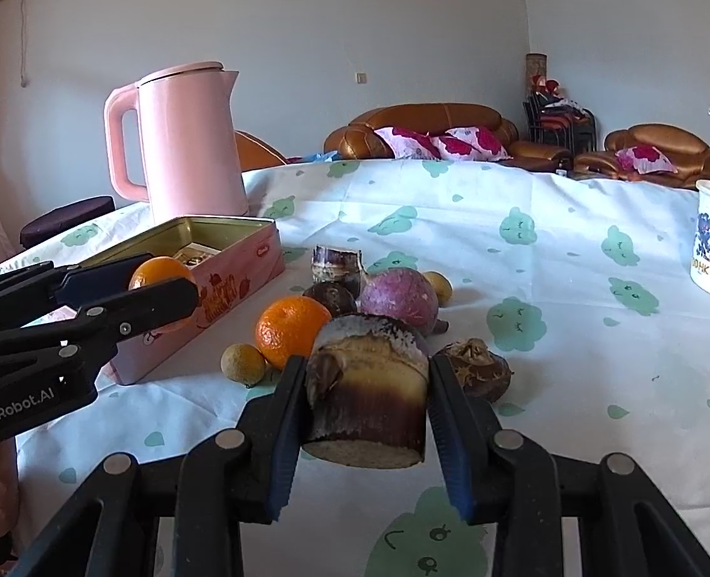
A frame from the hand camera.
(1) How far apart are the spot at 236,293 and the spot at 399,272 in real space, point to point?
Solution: 14.7 cm
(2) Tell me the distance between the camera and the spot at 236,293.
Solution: 30.7 cm
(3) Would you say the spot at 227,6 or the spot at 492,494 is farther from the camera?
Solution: the spot at 227,6
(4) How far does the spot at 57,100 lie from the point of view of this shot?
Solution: 164.3 cm
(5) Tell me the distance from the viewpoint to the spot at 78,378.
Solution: 9.4 cm
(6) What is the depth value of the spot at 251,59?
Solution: 226.5 cm
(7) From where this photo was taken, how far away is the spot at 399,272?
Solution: 23.1 cm
